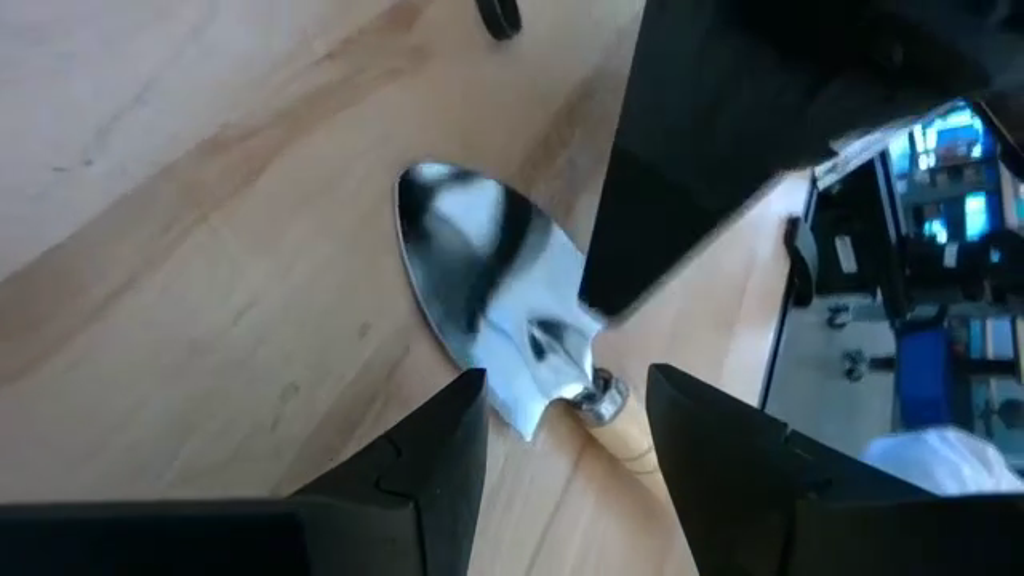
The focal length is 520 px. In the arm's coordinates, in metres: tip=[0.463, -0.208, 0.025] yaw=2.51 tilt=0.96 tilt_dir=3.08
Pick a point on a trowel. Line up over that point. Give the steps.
Trowel: at (496, 335)
Where the gripper would land: (507, 380)
Offset right in the image ≈ -0.003 m
Offset up in the image ≈ 0.010 m
Image right, in the arm's axes = (cos(yaw), sin(yaw)) = (cos(2.51), sin(2.51)) = (-0.807, 0.590)
Image up, in the arm's axes = (-sin(yaw), cos(yaw)) = (-0.590, -0.807)
Move = offset right * image right + offset up * image up = -0.003 * (-0.807, 0.590) + 0.010 * (-0.590, -0.807) = (-0.003, -0.010) m
Goal = tip + move = (0.463, -0.208) + (-0.003, -0.010) = (0.460, -0.218) m
Length of the move = sqrt((-0.003)^2 + (-0.010)^2) = 0.010 m
Lined up to begin with (within 0.02 m)? 0.010 < 0.02, so yes
